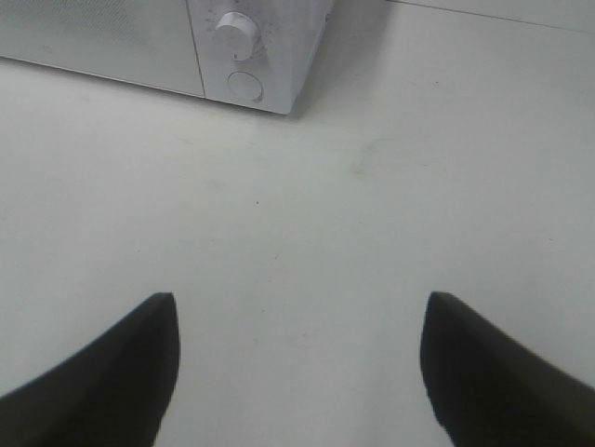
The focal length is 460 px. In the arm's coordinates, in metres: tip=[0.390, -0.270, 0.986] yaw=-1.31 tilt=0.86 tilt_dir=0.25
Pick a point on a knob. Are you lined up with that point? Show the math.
Knob: at (237, 28)
Going straight down, the gripper lands at: (286, 410)
Gap right in the picture ≈ -0.042 m
Gap up in the picture ≈ 0.281 m
Picture right, in the arm's axes = (cos(yaw), sin(yaw)) = (cos(-1.31), sin(-1.31)) = (0.258, -0.966)
Picture up, in the arm's axes = (-sin(yaw), cos(yaw)) = (0.966, 0.258)
Move = gap right × picture right + gap up × picture up = -0.042 × (0.258, -0.966) + 0.281 × (0.966, 0.258) = (0.261, 0.113) m
New position = tip + move = (0.390, -0.270) + (0.261, 0.113) = (0.651, -0.157) m
Distance to move = √(0.261² + 0.113²) = 0.284 m
Lined up (within 0.02 m)? 0.284 ≥ 0.02, so no
